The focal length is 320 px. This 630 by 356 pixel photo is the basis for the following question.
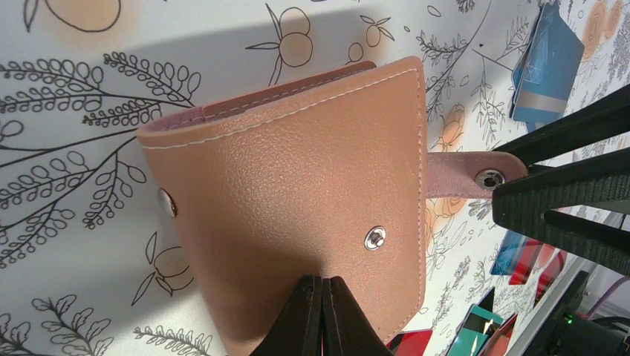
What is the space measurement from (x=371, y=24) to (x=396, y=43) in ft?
0.046

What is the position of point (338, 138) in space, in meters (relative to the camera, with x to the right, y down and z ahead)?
(0.006, -0.010, 0.083)

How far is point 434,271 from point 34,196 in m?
0.176

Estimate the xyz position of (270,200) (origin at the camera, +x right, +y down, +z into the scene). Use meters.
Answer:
(-0.011, 0.006, 0.076)

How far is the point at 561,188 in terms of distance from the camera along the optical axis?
9.9 centimetres

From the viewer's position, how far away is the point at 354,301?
0.074 meters

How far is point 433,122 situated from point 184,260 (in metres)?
0.110

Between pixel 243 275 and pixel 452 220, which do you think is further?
pixel 452 220

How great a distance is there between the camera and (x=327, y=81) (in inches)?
3.66

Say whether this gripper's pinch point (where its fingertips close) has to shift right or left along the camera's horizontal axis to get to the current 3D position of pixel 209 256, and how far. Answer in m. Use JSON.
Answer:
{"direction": "left", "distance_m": 0.026}

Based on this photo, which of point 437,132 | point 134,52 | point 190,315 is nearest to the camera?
point 134,52

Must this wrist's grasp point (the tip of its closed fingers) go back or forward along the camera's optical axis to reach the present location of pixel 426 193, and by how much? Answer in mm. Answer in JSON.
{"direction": "forward", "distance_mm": 25}

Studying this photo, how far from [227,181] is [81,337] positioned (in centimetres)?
5.3

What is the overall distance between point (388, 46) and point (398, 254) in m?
0.072

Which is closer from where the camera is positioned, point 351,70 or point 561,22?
point 351,70

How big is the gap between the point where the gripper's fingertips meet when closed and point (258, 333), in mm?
21

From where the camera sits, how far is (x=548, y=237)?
110mm

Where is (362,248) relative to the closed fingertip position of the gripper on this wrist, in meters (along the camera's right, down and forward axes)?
(0.013, -0.012, 0.006)

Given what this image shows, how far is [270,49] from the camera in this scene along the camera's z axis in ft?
0.273

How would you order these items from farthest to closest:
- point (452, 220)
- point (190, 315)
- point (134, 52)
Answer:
point (452, 220), point (190, 315), point (134, 52)

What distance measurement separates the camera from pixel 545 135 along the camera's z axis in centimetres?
11.8

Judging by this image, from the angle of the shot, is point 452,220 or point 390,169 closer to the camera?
point 390,169

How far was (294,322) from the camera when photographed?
64 mm

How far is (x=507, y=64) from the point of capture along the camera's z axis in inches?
6.43

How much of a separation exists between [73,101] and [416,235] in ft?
0.349

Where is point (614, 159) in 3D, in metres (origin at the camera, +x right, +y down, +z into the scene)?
(0.085, -0.005, 0.091)

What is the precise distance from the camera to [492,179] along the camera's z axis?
0.380ft
